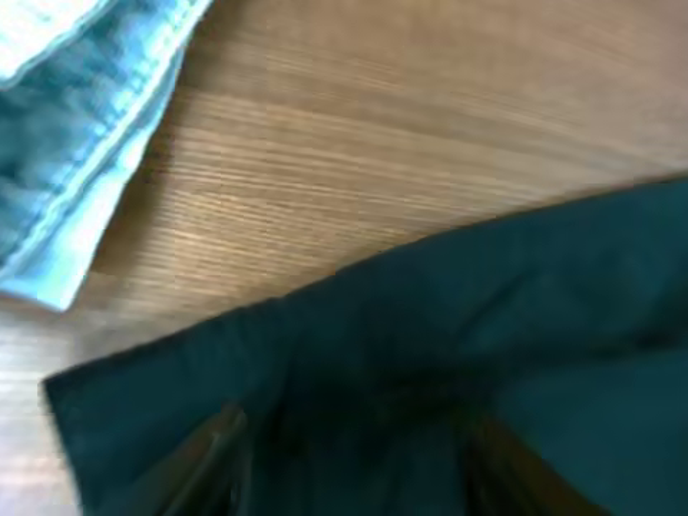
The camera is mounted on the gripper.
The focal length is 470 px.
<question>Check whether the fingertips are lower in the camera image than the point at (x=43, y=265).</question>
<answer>Yes</answer>
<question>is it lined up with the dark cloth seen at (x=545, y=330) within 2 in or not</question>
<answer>No</answer>
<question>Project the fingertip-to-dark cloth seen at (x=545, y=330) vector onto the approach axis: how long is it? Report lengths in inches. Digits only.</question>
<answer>3.7</answer>
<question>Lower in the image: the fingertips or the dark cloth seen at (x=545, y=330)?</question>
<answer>The fingertips</answer>
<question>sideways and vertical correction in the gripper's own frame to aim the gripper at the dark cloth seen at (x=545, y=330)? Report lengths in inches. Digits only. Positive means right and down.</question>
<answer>(3.2, 1.7)</answer>
